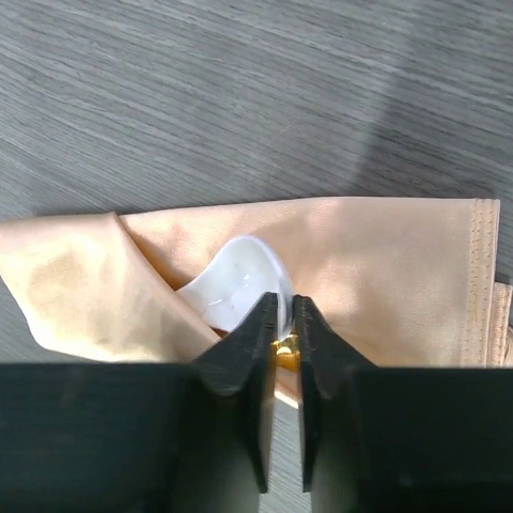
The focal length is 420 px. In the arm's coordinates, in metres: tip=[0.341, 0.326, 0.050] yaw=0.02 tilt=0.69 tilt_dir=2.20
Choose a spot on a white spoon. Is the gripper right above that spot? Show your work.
White spoon: at (244, 271)
Spot straight below the gripper: (309, 284)
Offset right in the image ~ -0.027 m
Offset up in the image ~ 0.003 m
Image right, in the arm's axes = (cos(yaw), sin(yaw)) = (cos(0.02), sin(0.02)) = (1.000, 0.020)
Image up, in the arm's axes = (-sin(yaw), cos(yaw)) = (-0.020, 1.000)
Move = offset right * image right + offset up * image up = -0.027 * (1.000, 0.020) + 0.003 * (-0.020, 1.000) = (-0.027, 0.002) m
New position = tip + move = (0.341, 0.326) + (-0.027, 0.002) = (0.314, 0.328) m
Length of the move = sqrt((-0.027)**2 + 0.002**2) = 0.027 m
Lined up (within 0.02 m)? 0.027 >= 0.02, so no
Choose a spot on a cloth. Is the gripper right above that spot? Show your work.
Cloth: at (395, 271)
Spot straight below the gripper: (309, 284)
Offset right in the image ~ 0.034 m
Offset up in the image ~ 0.011 m
Image right, in the arm's axes = (cos(yaw), sin(yaw)) = (cos(0.02), sin(0.02)) = (1.000, 0.020)
Image up, in the arm's axes = (-sin(yaw), cos(yaw)) = (-0.020, 1.000)
Move = offset right * image right + offset up * image up = 0.034 * (1.000, 0.020) + 0.011 * (-0.020, 1.000) = (0.034, 0.012) m
New position = tip + move = (0.341, 0.326) + (0.034, 0.012) = (0.375, 0.338) m
Length of the move = sqrt(0.034**2 + 0.012**2) = 0.036 m
Lined up (within 0.02 m)? 0.036 >= 0.02, so no
